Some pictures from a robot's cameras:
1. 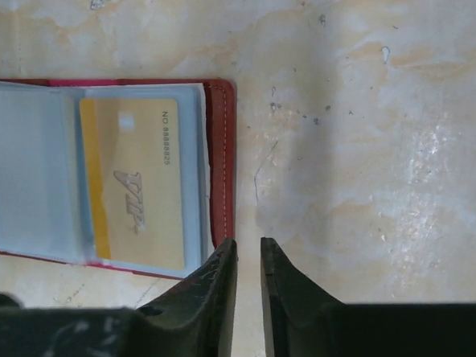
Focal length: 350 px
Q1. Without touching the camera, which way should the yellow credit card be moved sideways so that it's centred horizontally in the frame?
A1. right

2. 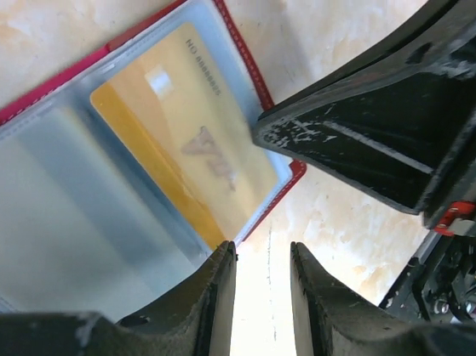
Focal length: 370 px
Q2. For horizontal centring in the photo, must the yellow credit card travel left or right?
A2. right

